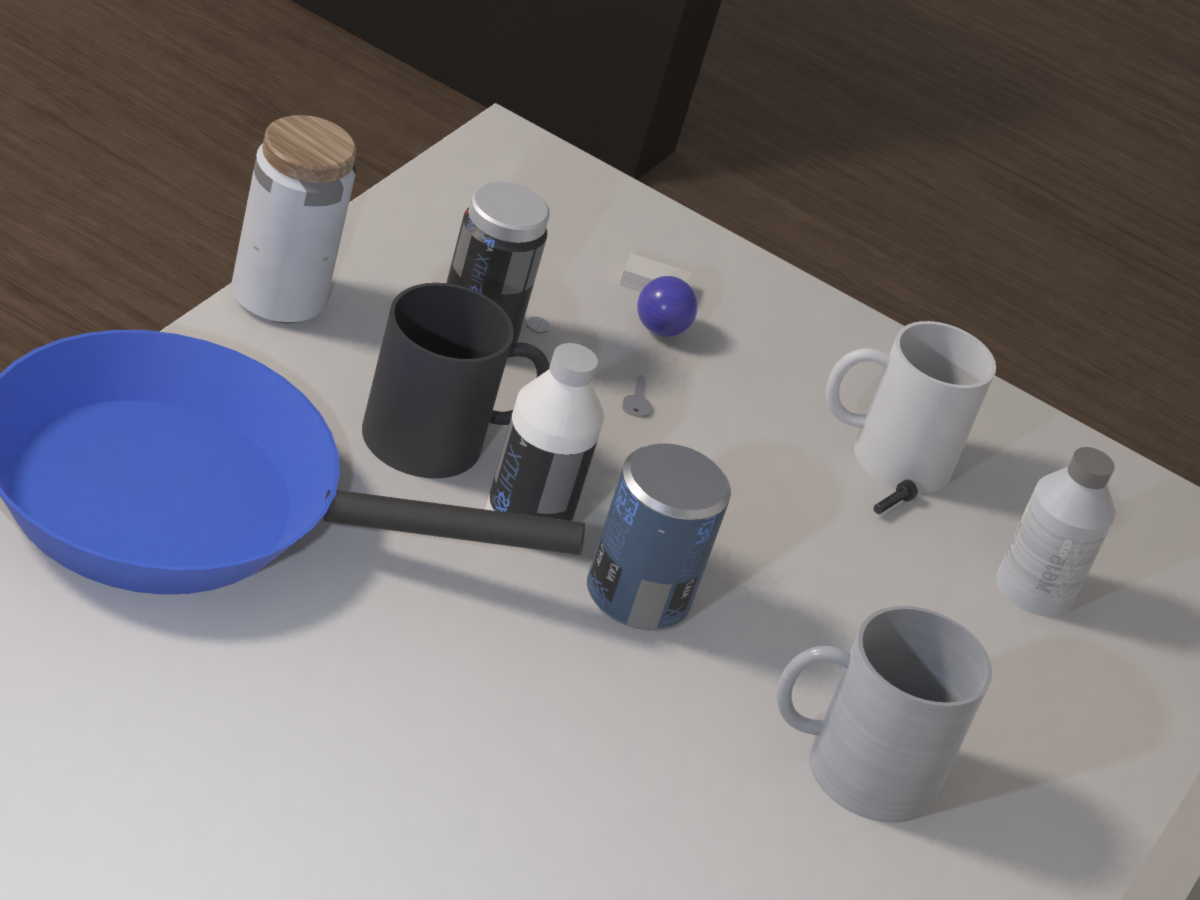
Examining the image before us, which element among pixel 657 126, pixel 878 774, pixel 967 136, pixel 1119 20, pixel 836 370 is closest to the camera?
pixel 878 774

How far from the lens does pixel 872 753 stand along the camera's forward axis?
1731 millimetres

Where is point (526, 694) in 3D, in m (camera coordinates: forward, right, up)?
(1.774, -0.048, -0.159)

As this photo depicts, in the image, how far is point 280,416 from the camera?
6.183ft

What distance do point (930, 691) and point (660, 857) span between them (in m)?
0.23

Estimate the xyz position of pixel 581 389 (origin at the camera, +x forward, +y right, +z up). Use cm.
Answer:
(181.9, -1.2, 4.0)

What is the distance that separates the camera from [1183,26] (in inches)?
160.76

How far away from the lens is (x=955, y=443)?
2.01 metres

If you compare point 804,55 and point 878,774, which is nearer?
point 878,774

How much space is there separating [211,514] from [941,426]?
0.54 m

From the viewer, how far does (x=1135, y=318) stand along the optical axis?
11.287ft

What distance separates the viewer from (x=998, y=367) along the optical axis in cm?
328.5

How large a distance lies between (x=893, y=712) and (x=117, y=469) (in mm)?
545

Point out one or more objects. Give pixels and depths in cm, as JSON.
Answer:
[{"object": "pan", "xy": [191, 466], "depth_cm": 185.8}, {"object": "ball", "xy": [667, 306], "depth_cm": 207.8}]

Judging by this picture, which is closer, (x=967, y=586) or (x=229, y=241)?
(x=967, y=586)

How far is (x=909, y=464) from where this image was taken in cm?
201.8

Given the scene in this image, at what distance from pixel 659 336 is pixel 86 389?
46.3 cm

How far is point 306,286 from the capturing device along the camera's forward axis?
198.5cm
